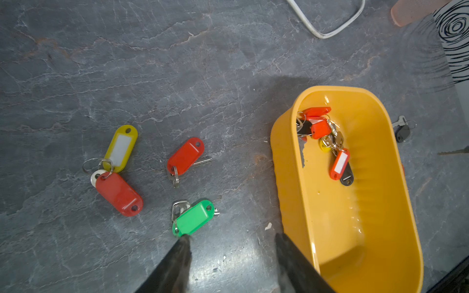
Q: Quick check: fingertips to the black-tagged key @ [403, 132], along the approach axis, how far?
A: 249 mm.
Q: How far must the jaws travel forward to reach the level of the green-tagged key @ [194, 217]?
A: 67 mm.
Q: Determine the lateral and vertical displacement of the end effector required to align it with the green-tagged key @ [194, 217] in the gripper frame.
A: 43 mm to the left / 58 mm down.
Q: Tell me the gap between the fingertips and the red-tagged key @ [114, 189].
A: 131 mm.
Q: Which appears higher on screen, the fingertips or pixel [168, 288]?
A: The fingertips.
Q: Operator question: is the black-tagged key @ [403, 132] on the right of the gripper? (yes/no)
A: Yes.
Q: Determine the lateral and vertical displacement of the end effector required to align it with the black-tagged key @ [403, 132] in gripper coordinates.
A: 348 mm to the right / 37 mm down.
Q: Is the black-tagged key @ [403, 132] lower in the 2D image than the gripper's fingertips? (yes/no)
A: No.
